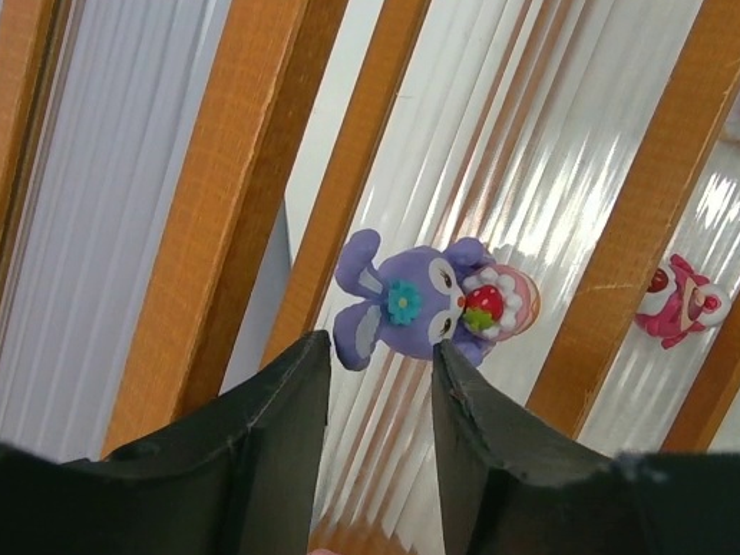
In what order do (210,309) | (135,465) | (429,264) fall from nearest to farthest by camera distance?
(135,465), (210,309), (429,264)

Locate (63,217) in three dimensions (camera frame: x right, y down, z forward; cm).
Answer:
(-7.4, -1.5, 14.0)

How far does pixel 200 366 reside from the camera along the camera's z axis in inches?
4.00

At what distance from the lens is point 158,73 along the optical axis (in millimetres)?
122

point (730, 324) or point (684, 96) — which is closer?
point (684, 96)

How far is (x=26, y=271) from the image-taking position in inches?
5.76

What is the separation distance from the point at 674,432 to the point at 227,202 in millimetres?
297

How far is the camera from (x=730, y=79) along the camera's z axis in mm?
168

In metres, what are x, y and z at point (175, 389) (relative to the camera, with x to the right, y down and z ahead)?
(-0.035, 0.020, 0.102)

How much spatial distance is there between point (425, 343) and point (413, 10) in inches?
5.80

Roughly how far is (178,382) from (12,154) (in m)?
0.09

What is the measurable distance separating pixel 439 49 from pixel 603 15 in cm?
10.3

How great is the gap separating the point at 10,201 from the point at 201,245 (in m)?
0.08

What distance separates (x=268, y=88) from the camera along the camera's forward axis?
91 mm

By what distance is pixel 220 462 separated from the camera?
0.07 meters

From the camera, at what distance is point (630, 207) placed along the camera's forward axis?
0.19m

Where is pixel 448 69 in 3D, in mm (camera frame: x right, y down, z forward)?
(52, -137, 370)

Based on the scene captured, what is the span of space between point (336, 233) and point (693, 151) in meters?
0.14

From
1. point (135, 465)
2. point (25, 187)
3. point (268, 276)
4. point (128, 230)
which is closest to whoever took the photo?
point (135, 465)

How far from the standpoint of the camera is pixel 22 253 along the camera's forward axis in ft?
0.48

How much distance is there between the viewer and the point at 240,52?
96 millimetres

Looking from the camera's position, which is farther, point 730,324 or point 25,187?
point 730,324

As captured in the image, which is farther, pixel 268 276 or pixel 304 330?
pixel 268 276
